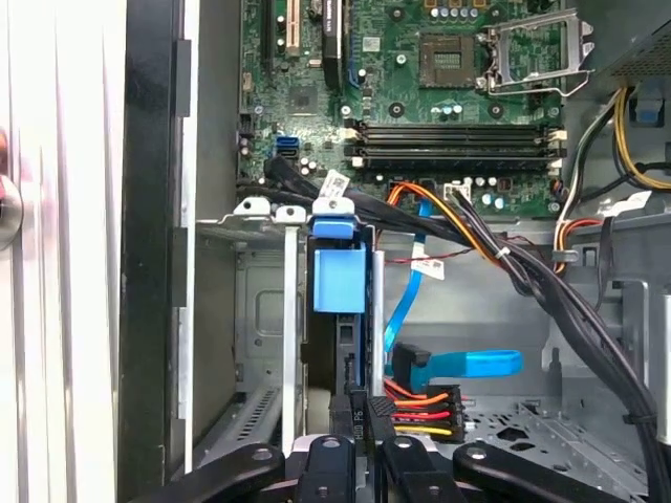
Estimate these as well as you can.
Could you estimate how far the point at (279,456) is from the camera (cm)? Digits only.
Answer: 10.4
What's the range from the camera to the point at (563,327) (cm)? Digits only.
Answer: 21.5
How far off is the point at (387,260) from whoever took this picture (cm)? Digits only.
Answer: 31.8
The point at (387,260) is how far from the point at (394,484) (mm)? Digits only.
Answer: 228
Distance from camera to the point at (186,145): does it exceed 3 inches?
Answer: Yep
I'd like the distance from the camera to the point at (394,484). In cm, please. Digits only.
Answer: 9.8
